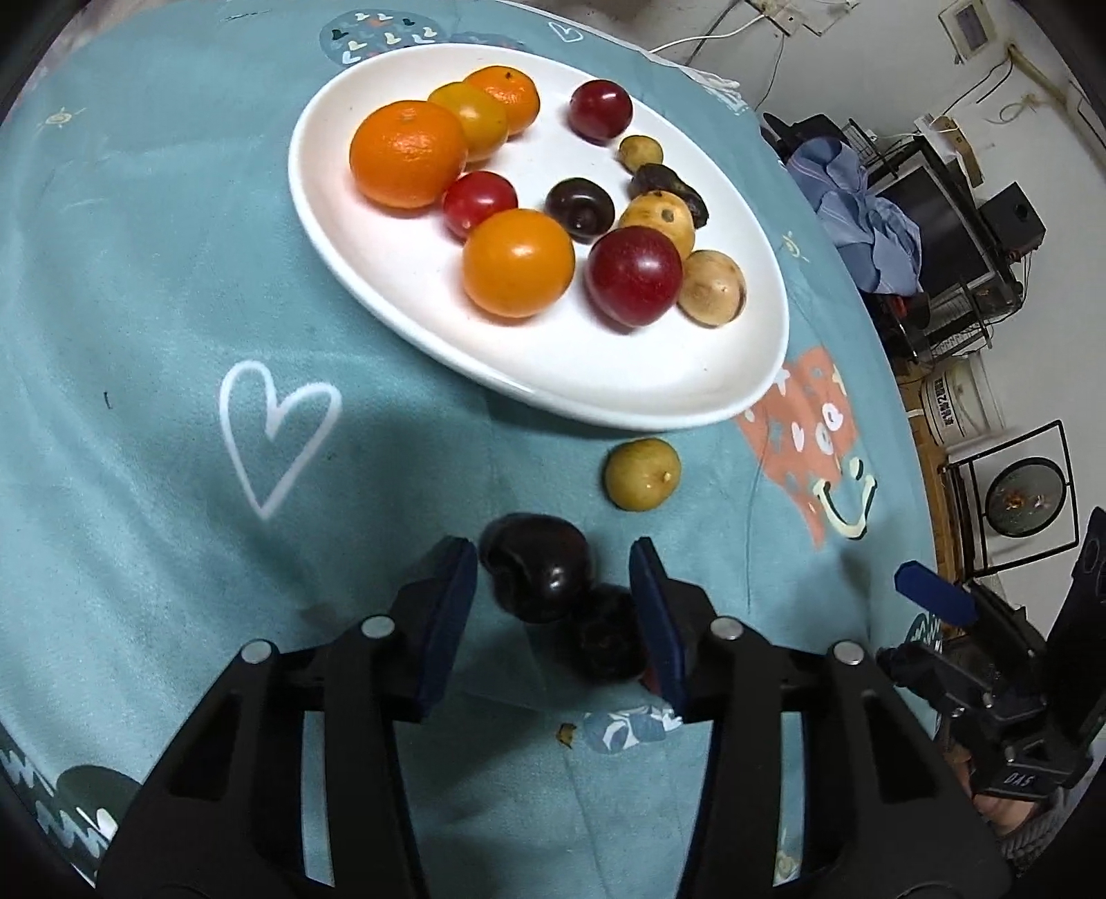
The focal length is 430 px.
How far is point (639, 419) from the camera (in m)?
0.13
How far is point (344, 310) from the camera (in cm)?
13.0
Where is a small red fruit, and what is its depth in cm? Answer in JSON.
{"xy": [635, 270], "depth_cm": 14.5}
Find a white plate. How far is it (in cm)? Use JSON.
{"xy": [674, 373], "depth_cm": 17.9}
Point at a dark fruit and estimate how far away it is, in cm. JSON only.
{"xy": [536, 560], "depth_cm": 11.3}
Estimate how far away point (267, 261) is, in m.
0.12
